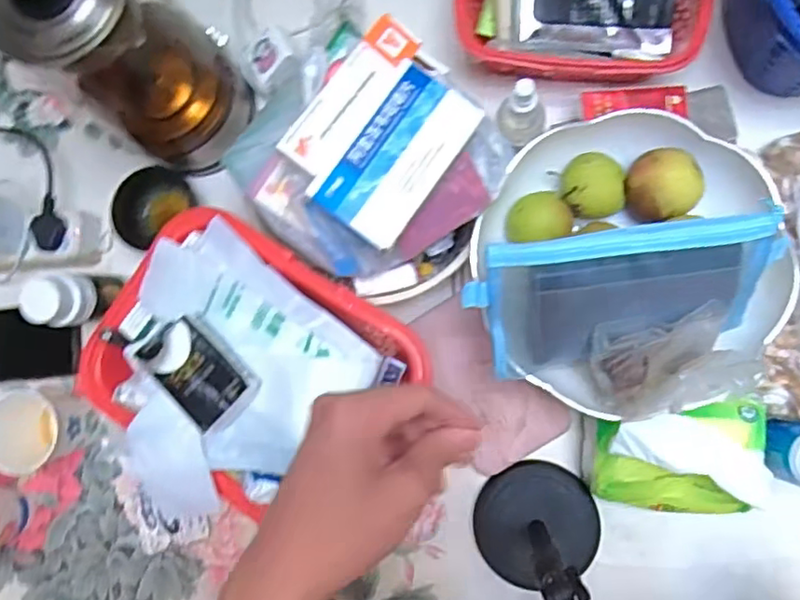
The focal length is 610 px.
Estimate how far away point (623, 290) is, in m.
0.433
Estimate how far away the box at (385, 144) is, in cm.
43.9
